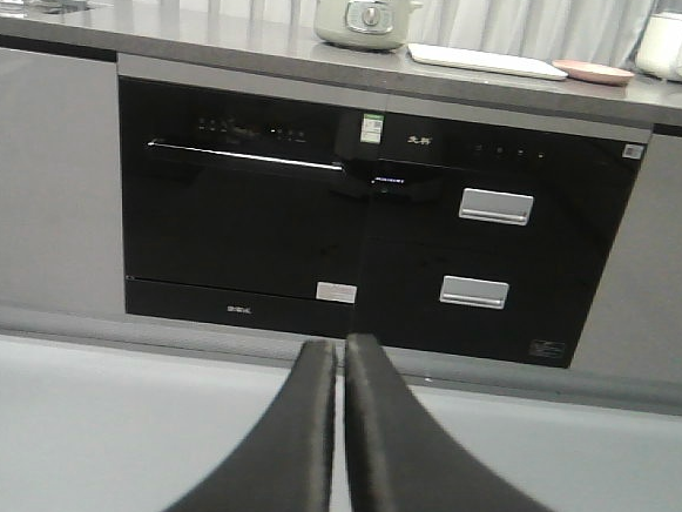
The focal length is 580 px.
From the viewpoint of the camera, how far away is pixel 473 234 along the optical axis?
140.4cm

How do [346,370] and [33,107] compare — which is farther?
[33,107]

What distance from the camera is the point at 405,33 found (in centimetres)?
146.7

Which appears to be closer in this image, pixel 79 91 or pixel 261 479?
pixel 261 479

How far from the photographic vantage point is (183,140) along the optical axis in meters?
1.301

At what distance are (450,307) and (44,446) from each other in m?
0.975

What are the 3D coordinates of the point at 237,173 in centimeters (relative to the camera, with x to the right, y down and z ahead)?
(-23.8, -19.0, 132.8)

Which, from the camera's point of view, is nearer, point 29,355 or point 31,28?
point 31,28

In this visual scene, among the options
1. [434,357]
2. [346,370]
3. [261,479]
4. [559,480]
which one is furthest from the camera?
[434,357]

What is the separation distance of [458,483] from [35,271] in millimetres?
1590

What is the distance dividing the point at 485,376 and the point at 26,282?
1219mm

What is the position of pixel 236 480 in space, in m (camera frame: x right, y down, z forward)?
(-0.013, 0.028, 0.074)

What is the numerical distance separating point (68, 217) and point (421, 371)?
99.4 cm

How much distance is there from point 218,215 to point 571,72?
3.062 feet

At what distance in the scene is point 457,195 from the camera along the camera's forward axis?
1359mm

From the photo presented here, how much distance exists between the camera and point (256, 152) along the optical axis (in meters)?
1.315

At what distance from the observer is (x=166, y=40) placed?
1.204 m

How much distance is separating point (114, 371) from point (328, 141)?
78.8 centimetres

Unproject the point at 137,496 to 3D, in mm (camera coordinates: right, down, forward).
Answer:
(-413, 487, 1210)

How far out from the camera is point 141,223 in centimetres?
142.5

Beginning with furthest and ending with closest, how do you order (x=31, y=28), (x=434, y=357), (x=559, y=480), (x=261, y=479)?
(x=434, y=357)
(x=559, y=480)
(x=31, y=28)
(x=261, y=479)

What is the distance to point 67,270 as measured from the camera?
4.771ft

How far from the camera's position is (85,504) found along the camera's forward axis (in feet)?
3.718
